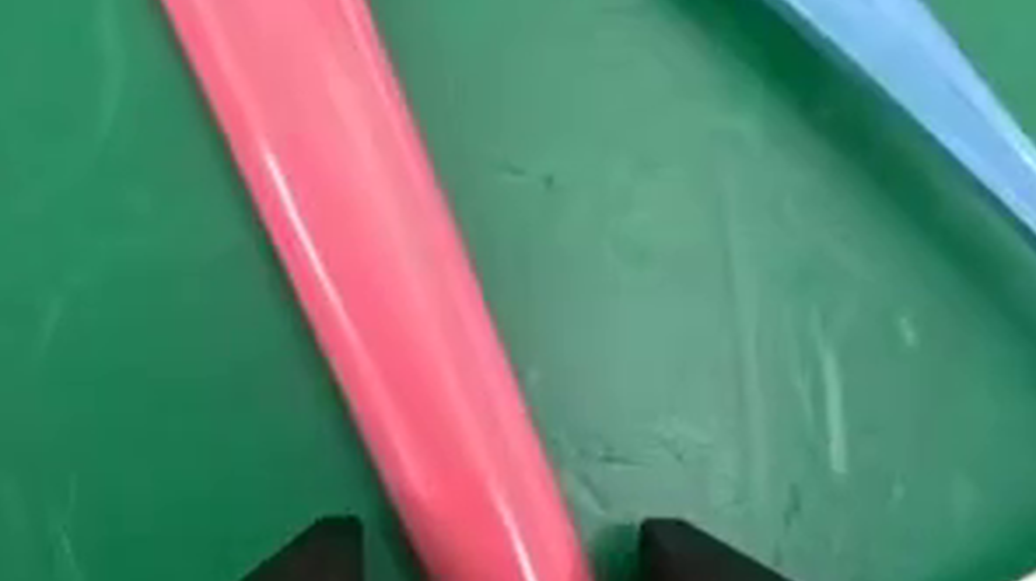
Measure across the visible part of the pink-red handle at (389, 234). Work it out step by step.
Physical size ≈ 1.5 cm
Edge pixels: (293, 276), (444, 211)
Size in the image = sqrt((444 - 293)^2 + (276 - 211)^2) = 164 px
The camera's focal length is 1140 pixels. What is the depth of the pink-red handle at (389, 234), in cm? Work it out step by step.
Distance = focal length * physical size / size in the image = 1140 * 1.5 / 164 = 10.4 cm
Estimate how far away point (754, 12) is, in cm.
11.5
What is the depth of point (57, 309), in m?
0.11
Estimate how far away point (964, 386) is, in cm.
11.0
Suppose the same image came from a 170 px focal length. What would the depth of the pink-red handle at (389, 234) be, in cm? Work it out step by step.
Distance = focal length * physical size / size in the image = 170 * 1.5 / 164 = 1.6 cm
